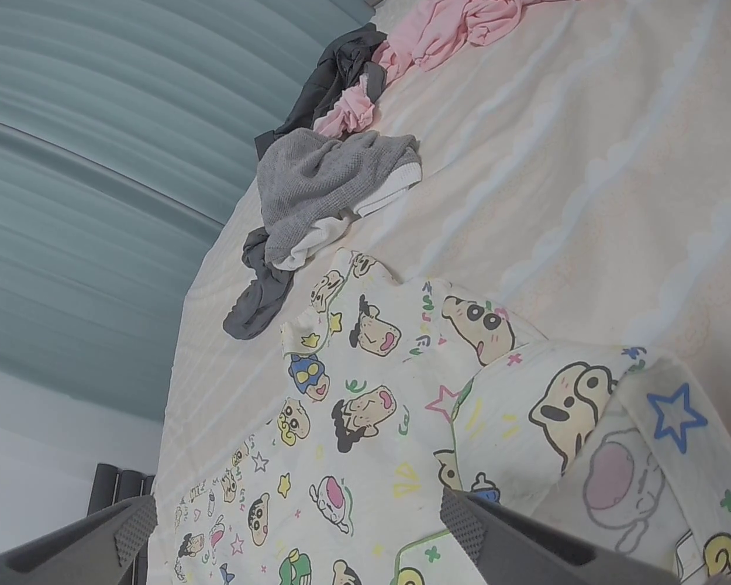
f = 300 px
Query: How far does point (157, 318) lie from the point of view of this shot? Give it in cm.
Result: 151.9cm
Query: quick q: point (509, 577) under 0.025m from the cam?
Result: no
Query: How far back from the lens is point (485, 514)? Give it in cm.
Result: 6.6cm
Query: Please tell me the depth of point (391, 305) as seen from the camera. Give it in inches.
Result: 9.4in
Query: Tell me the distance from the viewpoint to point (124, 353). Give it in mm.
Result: 1512mm
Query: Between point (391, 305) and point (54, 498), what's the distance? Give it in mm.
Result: 2371mm
